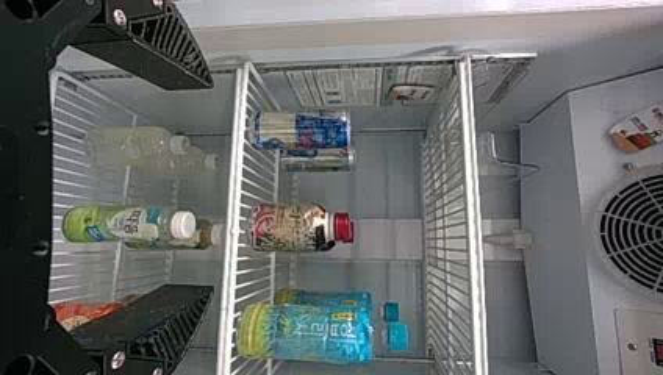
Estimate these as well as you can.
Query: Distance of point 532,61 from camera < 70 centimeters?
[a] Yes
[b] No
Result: [a] Yes
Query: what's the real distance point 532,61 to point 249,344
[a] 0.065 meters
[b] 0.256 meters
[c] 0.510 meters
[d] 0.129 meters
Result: [c] 0.510 meters
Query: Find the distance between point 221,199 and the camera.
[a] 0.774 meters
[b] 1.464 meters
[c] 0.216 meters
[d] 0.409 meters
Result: [a] 0.774 meters
